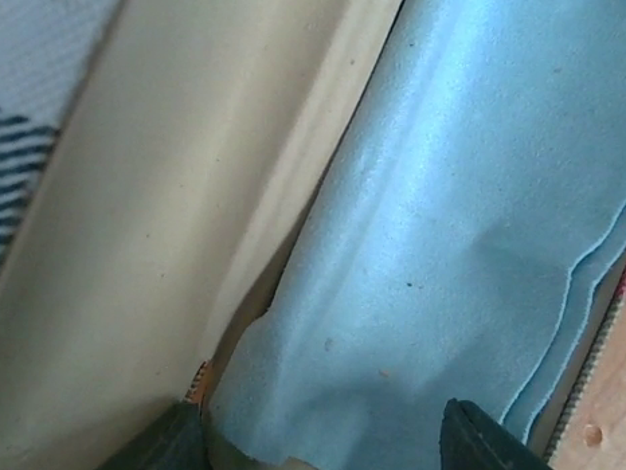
Work out how far the surface at (568,426) is from the surface at (519,294).
Answer: 2.9 cm
Give the depth of the surface at (568,426) relative to the camera.
Answer: 10.6 cm
From this vantage point, how far off is the surface at (282,336)?
Answer: 9.7 cm
What's the z-distance of the surface at (599,164) from the camera?
Answer: 10.8 cm
Please tell me the depth of the surface at (294,462) as seen from the camera.
Answer: 9.8 cm
